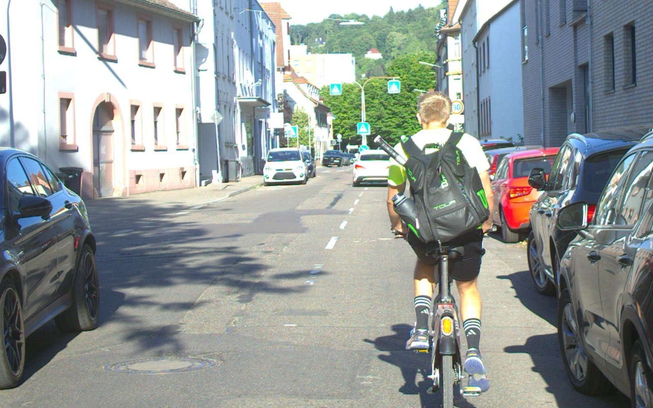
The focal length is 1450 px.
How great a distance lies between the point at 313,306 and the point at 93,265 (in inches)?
103

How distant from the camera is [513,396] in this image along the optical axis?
30.2ft

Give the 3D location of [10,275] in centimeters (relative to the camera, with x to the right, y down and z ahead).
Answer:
(-207, 46, 954)

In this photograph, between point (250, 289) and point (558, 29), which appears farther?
point (558, 29)

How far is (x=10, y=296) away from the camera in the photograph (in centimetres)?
942

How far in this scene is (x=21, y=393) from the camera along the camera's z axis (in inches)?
370

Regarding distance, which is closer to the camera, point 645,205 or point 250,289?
point 645,205

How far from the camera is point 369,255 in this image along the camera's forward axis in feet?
66.4

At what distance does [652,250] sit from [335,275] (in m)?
10.6

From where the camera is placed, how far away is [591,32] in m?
36.7

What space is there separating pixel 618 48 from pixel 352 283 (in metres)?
17.5

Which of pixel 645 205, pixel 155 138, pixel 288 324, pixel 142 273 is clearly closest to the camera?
pixel 645 205

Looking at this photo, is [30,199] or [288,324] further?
[288,324]

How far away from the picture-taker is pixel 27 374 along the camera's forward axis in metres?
9.80

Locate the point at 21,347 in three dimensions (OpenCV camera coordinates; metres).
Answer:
(-2.02, 0.94, 9.64)

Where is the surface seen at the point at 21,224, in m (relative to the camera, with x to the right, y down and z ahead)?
(-2.18, 0.15, 10.39)

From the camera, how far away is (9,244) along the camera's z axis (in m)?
9.81

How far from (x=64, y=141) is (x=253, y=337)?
32.5 meters

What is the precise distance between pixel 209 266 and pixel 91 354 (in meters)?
7.35

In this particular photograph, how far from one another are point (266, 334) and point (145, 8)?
40.0m

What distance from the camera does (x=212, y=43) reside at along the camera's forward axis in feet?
197

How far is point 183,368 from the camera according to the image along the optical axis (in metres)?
10.3

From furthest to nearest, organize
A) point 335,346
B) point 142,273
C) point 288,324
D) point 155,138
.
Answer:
point 155,138 > point 142,273 > point 288,324 > point 335,346
